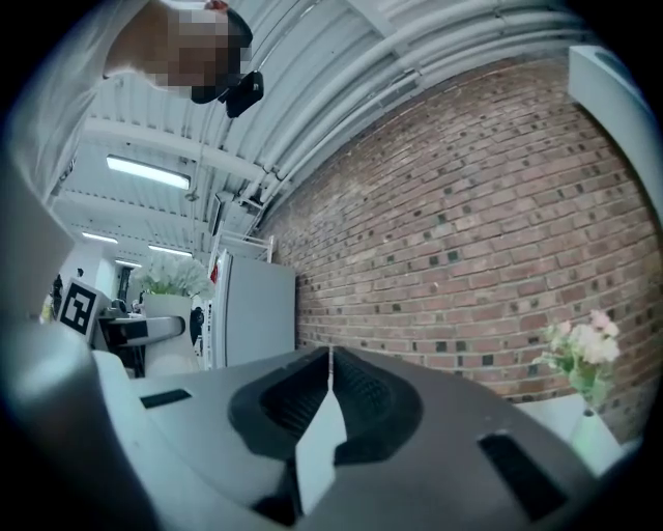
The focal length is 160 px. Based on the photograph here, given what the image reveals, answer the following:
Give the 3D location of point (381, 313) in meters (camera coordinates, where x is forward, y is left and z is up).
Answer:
(0.725, -0.242, -0.226)

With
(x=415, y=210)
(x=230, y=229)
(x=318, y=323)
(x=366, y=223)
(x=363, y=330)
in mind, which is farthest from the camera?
(x=230, y=229)

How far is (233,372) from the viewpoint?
61 mm

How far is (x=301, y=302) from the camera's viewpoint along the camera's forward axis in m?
1.22

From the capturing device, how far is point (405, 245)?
69.6 cm

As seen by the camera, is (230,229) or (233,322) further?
(230,229)

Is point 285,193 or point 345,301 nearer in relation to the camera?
point 345,301

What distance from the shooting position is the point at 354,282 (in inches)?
34.62

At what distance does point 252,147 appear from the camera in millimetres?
1444

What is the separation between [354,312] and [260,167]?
203.0 centimetres

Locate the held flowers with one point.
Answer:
(171,275)

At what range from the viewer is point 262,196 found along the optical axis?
1732mm

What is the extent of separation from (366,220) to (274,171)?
4.105 ft

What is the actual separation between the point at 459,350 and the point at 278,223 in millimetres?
2051

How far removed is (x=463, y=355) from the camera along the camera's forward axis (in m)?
0.43

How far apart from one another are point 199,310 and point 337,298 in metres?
1.54

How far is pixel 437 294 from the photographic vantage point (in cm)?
55.9

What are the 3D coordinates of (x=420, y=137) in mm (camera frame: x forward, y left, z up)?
(685, -514, 759)
